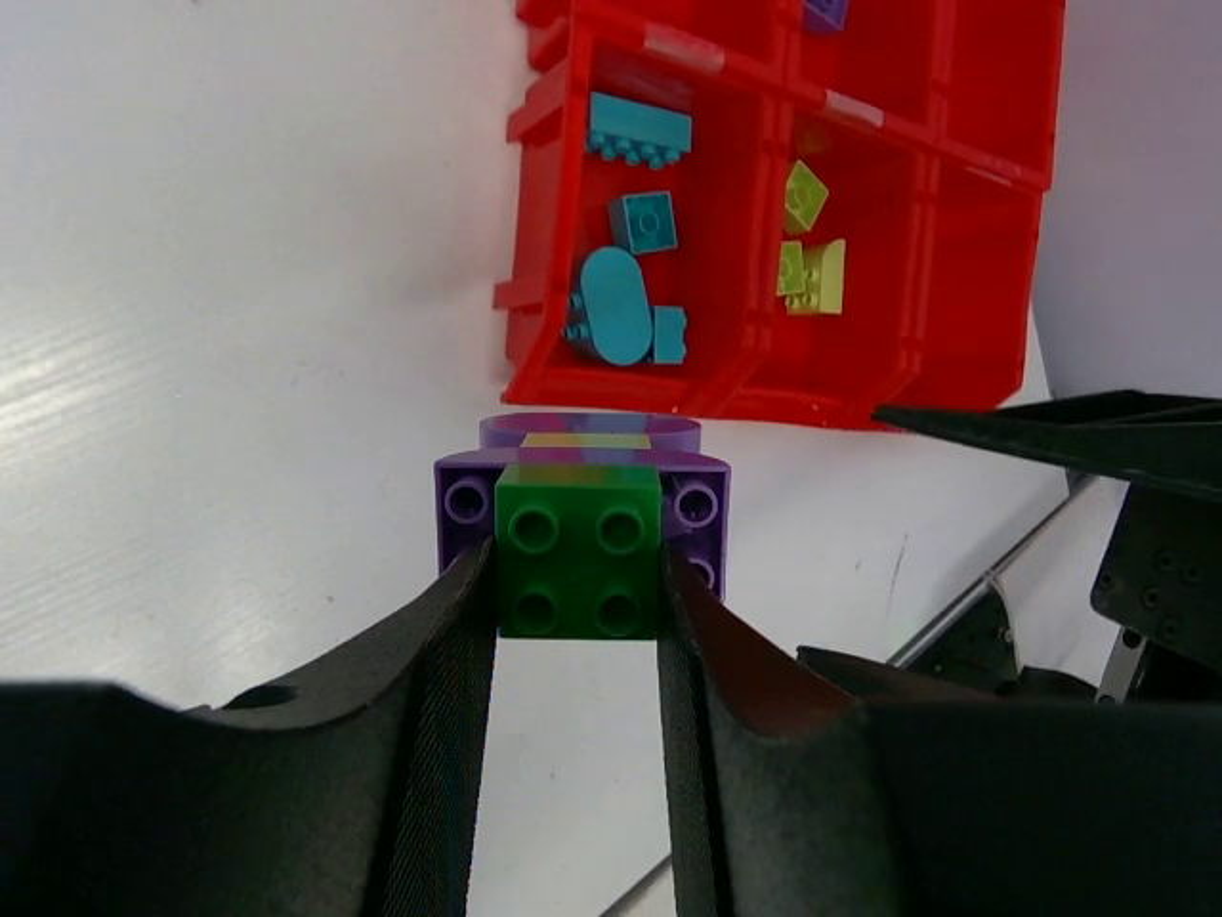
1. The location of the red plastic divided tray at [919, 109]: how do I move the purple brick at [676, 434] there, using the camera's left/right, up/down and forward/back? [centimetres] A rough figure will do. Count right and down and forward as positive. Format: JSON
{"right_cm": 17, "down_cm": -20, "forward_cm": 24}
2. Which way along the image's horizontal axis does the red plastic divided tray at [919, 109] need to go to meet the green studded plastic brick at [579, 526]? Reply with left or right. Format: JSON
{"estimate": "left"}
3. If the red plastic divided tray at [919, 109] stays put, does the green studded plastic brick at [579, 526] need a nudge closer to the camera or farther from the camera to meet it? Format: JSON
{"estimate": "farther"}
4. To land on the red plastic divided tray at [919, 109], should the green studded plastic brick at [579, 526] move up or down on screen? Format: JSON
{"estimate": "up"}
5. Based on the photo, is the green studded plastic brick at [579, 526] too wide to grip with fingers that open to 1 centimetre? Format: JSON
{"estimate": true}
